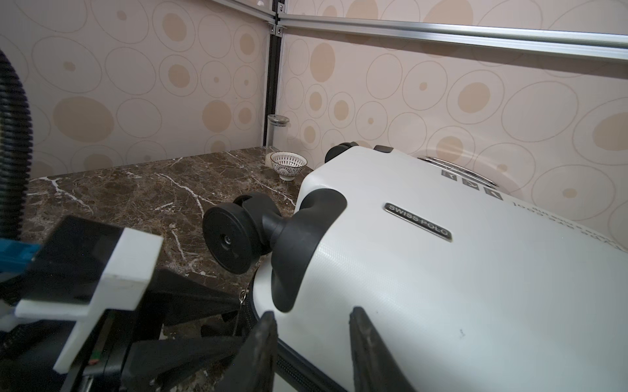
<question>How far away does the spot at pixel 309,112 sit from the point where this was shot? Roughly is fine. Spell it out.</question>
<answer>eighty centimetres</answer>
<question>please estimate depth for the spot at pixel 542,23
Roughly is fine. Spell it out.</question>
<answer>thirty-nine centimetres</answer>
<question>Where along the depth axis is the spot at pixel 271,176, counting from the camera? Roughly is fine. Spell it out.</question>
<answer>sixty-nine centimetres</answer>
<question>Can you tell me which is farther away, the spot at pixel 541,56 or the spot at pixel 97,182?</question>
<answer>the spot at pixel 97,182</answer>
